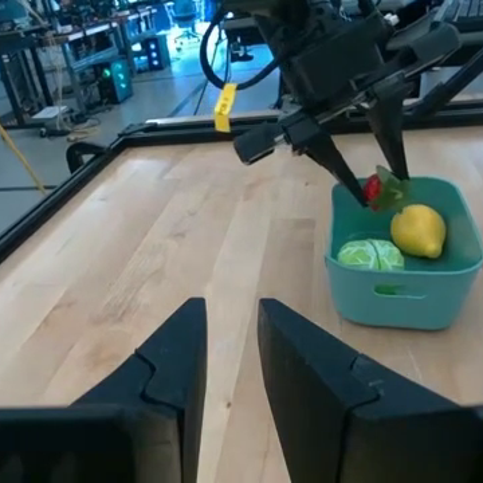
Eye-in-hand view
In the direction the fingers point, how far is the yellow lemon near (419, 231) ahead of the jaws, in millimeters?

Still 255 millimeters.

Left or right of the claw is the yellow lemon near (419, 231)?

That's right.

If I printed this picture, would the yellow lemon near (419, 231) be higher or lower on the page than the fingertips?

In the picture, the yellow lemon near (419, 231) appears higher than the fingertips.

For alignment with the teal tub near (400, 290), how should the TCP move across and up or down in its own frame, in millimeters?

Aligning the claw with the teal tub near (400, 290) in the gripper's frame takes 131 millimeters to the right and 75 millimeters down.

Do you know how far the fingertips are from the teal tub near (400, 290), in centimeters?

The gap is 23.0 centimeters.

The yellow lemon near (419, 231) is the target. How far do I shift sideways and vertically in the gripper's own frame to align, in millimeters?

Move 180 millimeters to the right and 59 millimeters down.

